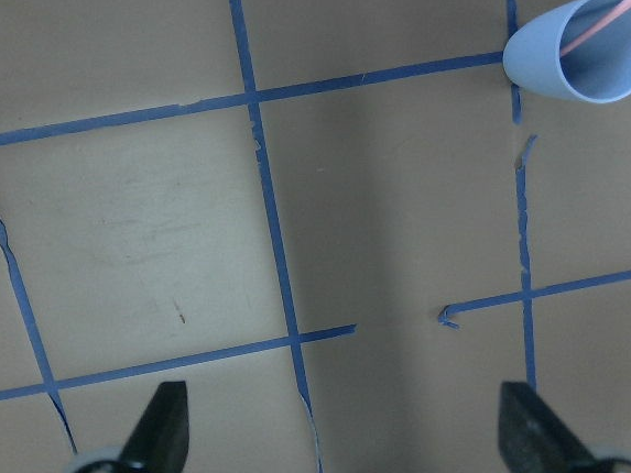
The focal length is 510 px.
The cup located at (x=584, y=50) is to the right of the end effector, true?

Yes.

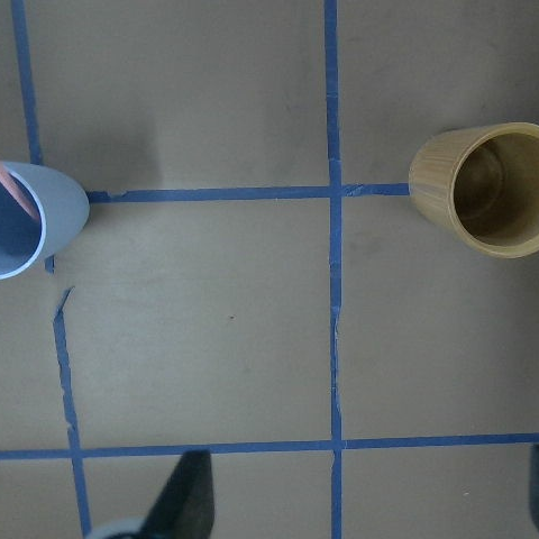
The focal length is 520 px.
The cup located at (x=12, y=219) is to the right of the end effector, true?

No.

